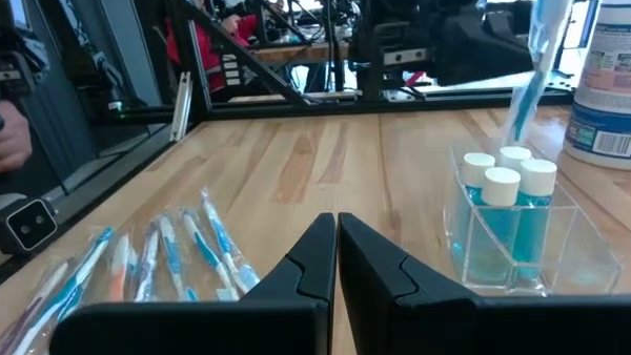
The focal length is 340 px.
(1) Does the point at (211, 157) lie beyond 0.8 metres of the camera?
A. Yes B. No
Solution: B
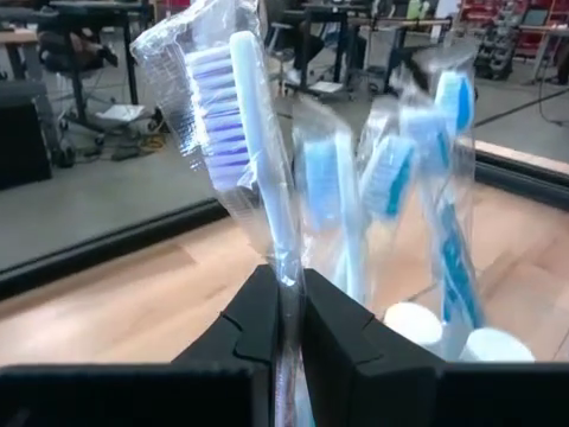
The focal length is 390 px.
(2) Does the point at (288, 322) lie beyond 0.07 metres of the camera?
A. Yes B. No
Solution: A
